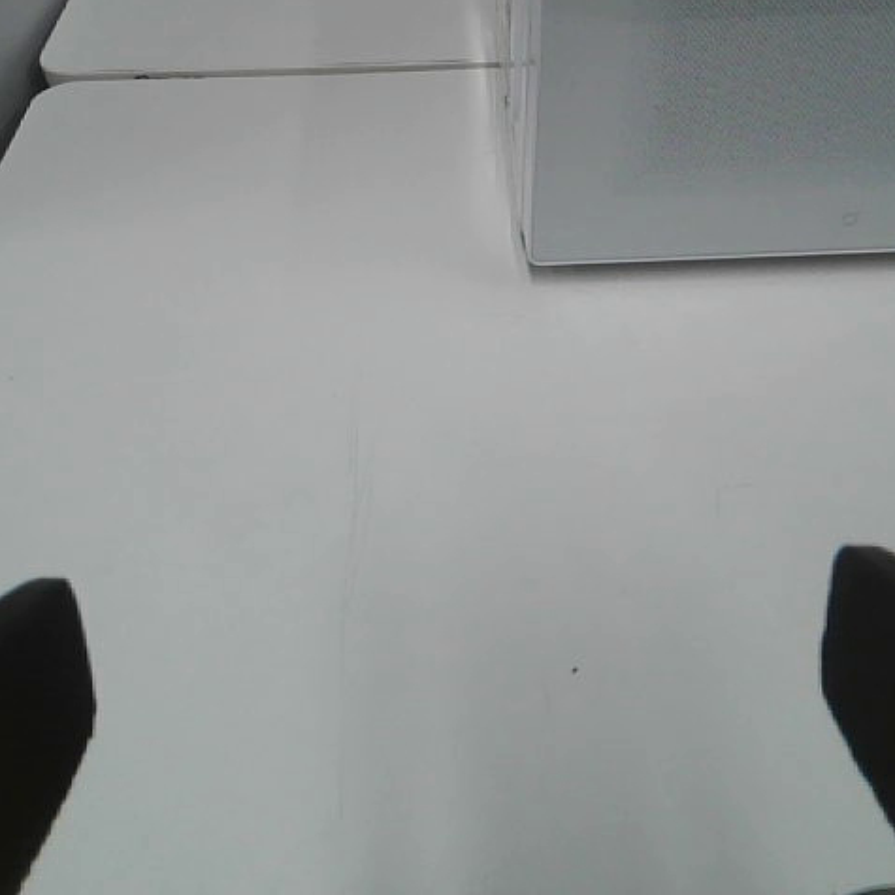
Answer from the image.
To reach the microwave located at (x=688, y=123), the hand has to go right.
